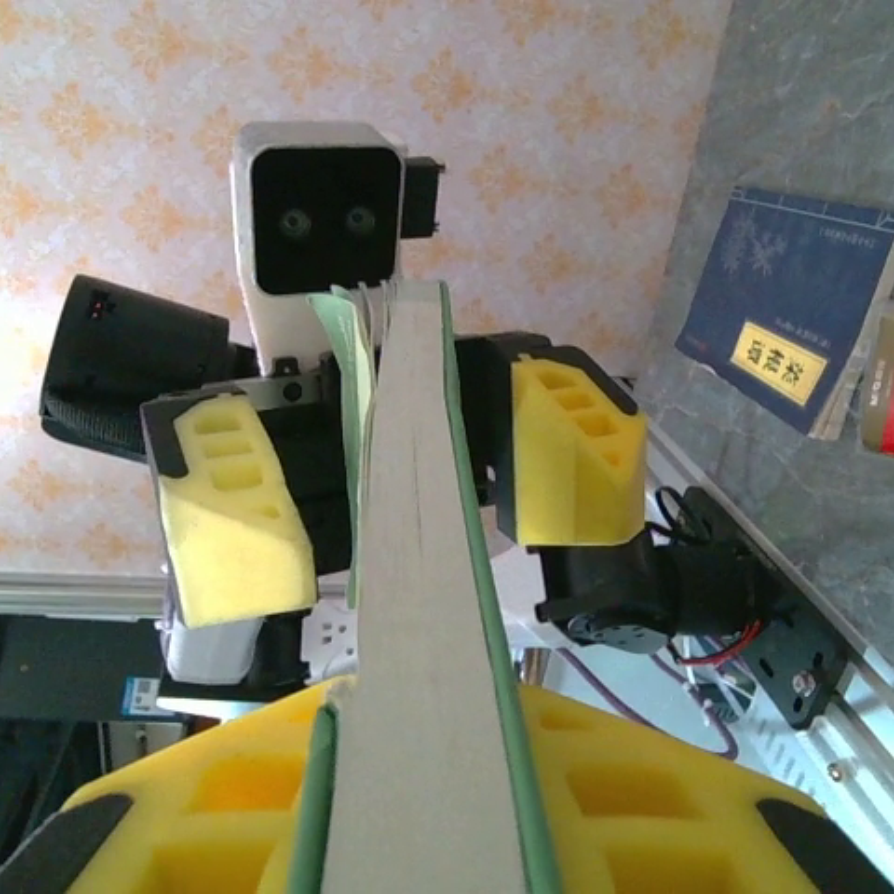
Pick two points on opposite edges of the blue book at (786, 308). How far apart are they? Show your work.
Real span ~ 13.0 cm
Edge pixels: (754, 398), (826, 201)
Span in pixels = sqrt((826 - 754)**2 + (398 - 201)**2) = 210 px
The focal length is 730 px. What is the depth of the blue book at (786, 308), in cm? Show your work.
Depth = focal length * real span / span in pixels = 730 * 13.0 / 210 = 45.2 cm
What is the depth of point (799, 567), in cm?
46.2
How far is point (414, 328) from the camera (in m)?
0.119
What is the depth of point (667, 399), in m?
0.652
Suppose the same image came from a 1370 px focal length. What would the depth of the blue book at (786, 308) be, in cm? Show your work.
Depth = focal length * real span / span in pixels = 1370 * 13.0 / 210 = 84.8 cm
